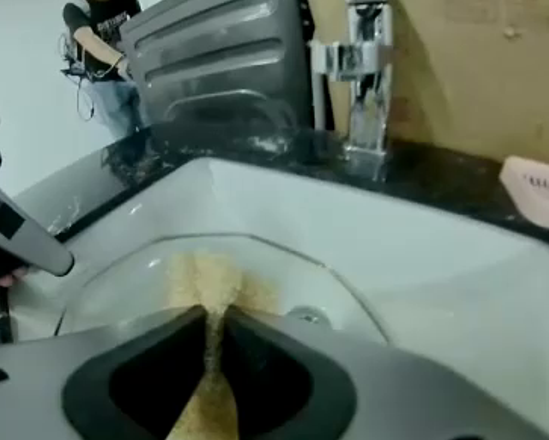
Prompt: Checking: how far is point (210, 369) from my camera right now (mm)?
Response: 105

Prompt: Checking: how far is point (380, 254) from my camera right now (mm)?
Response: 250

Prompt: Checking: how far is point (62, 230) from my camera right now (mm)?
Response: 177

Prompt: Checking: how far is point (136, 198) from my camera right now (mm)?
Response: 252

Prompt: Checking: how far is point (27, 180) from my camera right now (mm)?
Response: 1118

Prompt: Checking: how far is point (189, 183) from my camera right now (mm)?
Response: 312

